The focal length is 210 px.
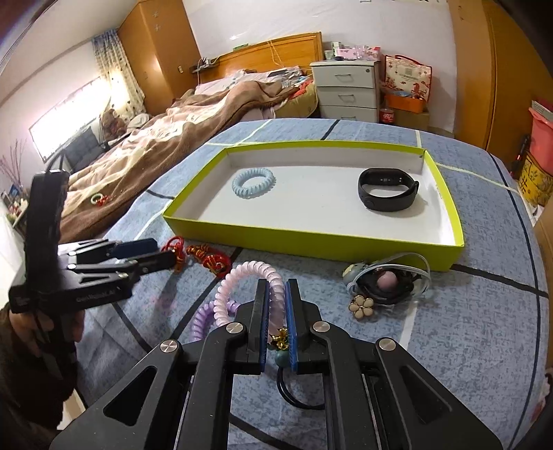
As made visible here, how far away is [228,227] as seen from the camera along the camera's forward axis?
17.3cm

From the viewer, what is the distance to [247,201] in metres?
0.24

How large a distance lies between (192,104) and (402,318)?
1793 mm

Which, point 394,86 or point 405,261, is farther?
point 394,86

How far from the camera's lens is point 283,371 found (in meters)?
0.11

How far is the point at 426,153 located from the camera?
187 mm

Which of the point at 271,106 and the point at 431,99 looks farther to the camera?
the point at 431,99

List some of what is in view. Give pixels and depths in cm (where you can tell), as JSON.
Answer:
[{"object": "pink coil bracelet", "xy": [241, 274]}, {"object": "pale blue coil bracelet", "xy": [253, 182]}, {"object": "black wristband", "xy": [387, 189], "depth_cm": 20.3}, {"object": "yellow-green tray", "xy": [311, 242], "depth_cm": 15.2}, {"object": "brown blanket", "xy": [173, 145], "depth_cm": 67.7}]

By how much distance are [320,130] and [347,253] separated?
0.27 m

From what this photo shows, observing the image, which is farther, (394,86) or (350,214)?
(394,86)

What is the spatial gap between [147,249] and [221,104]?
1.10 meters

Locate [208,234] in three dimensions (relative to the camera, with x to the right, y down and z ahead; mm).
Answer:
(-63, 2, 194)

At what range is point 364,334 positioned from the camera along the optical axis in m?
0.12

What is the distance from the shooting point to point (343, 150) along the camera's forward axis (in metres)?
0.24

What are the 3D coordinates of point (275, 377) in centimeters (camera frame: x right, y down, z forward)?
(0.0, 9.2, 11.3)

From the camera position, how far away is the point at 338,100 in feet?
3.62

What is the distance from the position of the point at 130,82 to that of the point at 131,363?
2962 millimetres

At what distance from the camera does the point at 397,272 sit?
131mm
